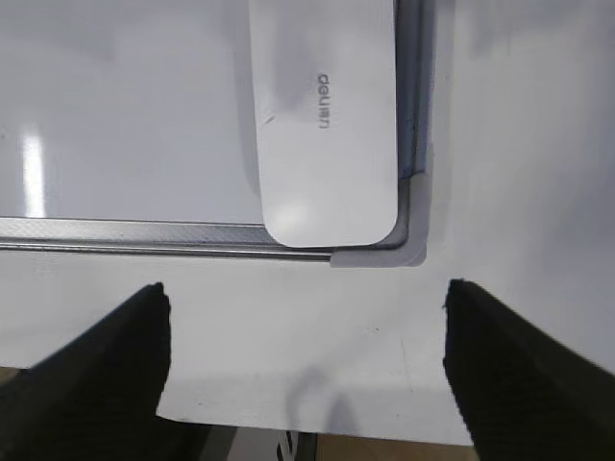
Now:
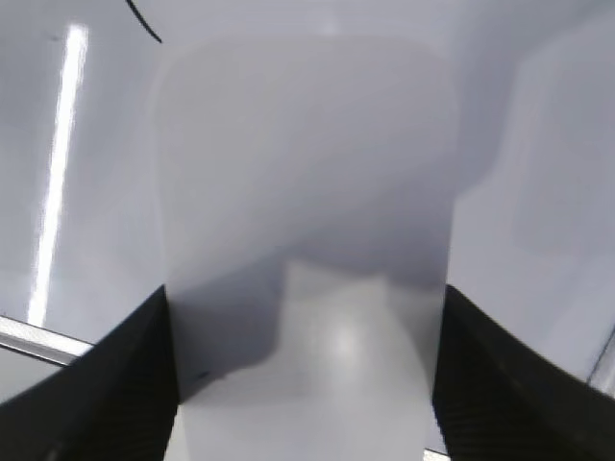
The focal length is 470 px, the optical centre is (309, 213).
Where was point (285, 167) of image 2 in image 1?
out of view
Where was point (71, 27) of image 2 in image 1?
out of view
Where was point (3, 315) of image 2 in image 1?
out of view
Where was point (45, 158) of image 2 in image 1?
out of view
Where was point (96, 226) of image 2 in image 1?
out of view
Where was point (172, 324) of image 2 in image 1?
on the gripper
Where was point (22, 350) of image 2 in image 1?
out of view
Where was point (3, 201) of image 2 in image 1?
out of view
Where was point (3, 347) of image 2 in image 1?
out of view
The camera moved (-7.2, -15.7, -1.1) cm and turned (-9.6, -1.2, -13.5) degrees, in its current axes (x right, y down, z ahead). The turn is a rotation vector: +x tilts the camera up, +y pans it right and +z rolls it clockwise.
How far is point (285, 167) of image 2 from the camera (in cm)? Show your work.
In image 1: out of view, so can't triangulate
Depth by eye ≈ 9.4 cm
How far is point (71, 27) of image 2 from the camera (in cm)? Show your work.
In image 1: out of view, so can't triangulate
Depth by eye ≈ 21.3 cm
